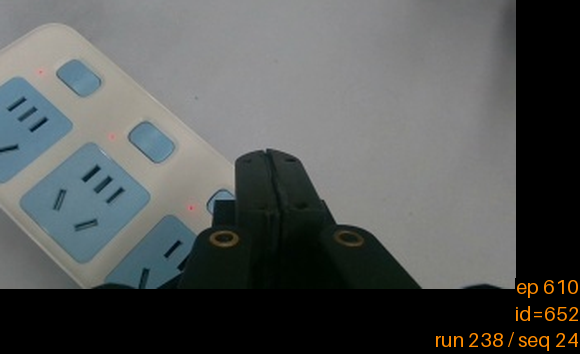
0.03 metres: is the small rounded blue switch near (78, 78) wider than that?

nope

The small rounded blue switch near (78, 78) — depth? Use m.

0.149

